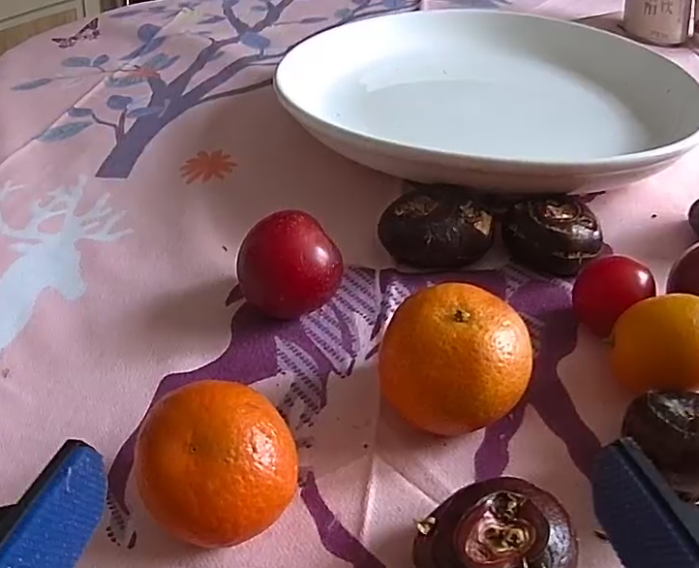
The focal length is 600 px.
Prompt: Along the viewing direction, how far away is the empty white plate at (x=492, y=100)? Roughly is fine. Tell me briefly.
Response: Looks like 352 millimeters.

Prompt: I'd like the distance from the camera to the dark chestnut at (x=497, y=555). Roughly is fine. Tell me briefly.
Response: About 128 millimeters from the camera.

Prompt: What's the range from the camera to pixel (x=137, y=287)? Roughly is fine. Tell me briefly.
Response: Maybe 248 millimeters.

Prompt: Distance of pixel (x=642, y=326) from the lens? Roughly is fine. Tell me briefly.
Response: About 173 millimeters from the camera.

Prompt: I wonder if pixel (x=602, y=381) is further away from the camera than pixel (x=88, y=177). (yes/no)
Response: No

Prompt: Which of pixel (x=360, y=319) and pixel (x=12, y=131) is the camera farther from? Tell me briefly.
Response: Looks like pixel (x=12, y=131).

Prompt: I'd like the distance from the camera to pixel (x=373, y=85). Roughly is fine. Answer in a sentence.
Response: I'd estimate 373 millimeters.

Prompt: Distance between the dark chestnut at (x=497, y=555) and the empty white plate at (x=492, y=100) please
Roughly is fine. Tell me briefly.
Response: Best guess: 291 millimeters.

